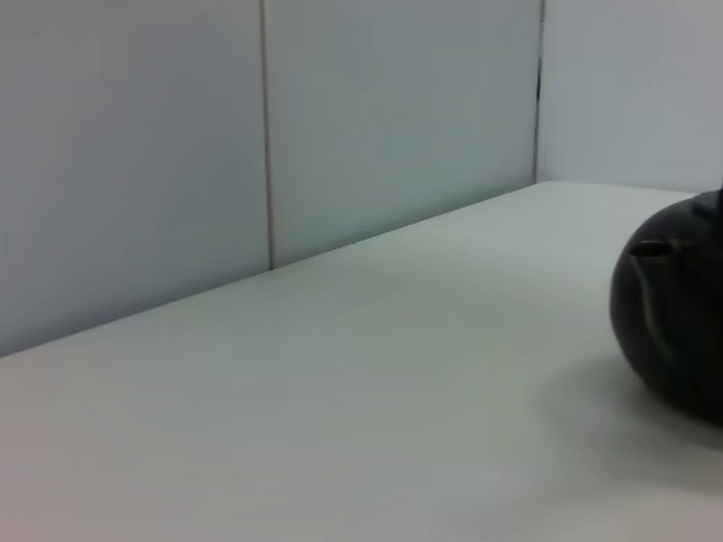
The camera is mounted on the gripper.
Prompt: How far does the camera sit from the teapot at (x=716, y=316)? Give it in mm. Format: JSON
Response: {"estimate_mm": 344}

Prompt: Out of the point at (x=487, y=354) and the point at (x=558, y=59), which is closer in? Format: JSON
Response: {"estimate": "point at (x=487, y=354)"}

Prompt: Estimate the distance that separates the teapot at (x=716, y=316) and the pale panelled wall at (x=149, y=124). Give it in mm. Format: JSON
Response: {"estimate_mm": 330}

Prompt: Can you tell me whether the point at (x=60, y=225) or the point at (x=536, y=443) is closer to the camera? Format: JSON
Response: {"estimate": "point at (x=536, y=443)"}

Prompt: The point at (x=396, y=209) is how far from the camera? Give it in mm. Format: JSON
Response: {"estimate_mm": 740}

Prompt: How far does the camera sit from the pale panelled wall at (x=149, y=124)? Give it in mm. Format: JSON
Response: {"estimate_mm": 521}

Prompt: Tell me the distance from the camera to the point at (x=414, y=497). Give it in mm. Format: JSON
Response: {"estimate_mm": 331}

